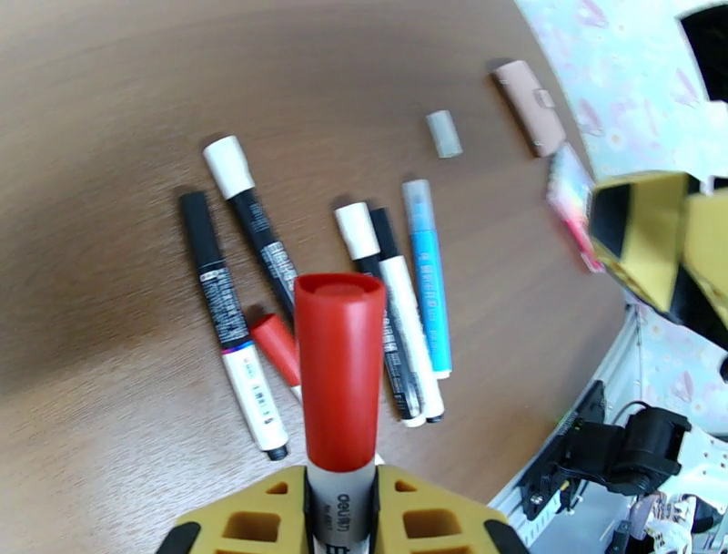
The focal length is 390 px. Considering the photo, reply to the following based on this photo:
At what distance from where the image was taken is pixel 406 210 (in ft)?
0.837

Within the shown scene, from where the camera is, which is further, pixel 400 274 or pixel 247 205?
pixel 400 274

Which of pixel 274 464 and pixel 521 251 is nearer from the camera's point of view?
pixel 274 464

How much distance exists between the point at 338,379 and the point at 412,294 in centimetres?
19.3

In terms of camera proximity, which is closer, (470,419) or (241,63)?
(241,63)

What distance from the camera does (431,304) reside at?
9.73 inches

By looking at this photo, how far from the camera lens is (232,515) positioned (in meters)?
0.066

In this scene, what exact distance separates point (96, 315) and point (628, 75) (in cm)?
69.2

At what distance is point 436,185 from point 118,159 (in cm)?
21.4

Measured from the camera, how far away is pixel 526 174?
0.337m

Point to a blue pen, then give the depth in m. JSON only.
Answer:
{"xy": [428, 273], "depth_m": 0.248}

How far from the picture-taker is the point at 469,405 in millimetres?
275

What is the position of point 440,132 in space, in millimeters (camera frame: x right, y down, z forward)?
(73, -119, 270)

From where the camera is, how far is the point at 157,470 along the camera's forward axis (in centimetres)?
16.7

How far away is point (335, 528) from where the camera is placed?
0.075 metres

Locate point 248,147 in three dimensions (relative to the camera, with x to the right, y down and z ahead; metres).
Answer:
(-0.055, -0.081, 0.204)

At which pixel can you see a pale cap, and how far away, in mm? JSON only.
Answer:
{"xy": [443, 133], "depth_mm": 269}

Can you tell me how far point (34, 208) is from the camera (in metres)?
0.143

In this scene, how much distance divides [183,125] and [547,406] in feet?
1.275
